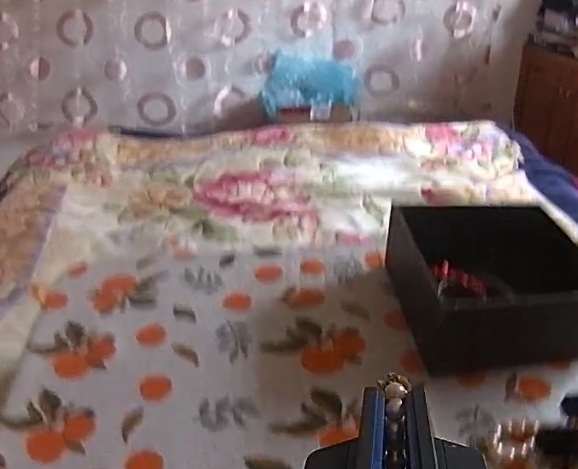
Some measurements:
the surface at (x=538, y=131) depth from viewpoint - 212 cm
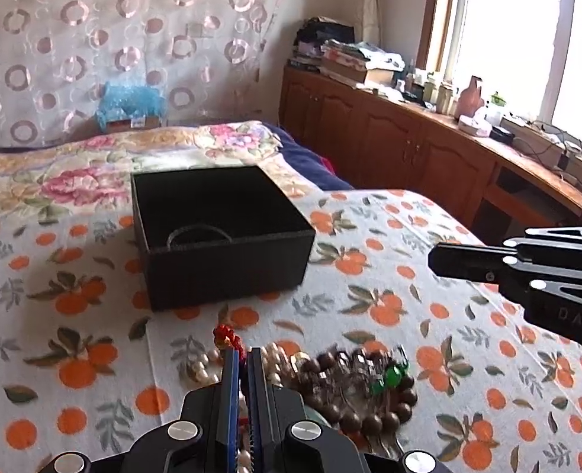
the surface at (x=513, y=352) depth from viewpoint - 29 cm
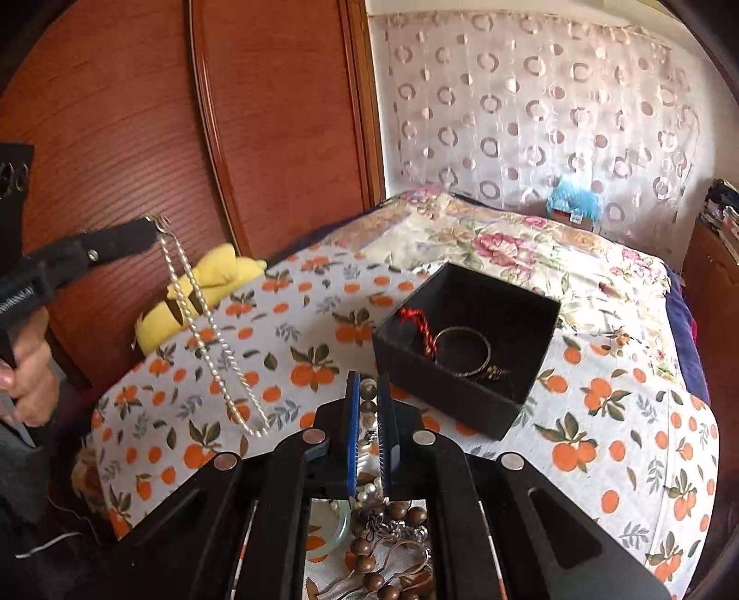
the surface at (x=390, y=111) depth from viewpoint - 183 cm
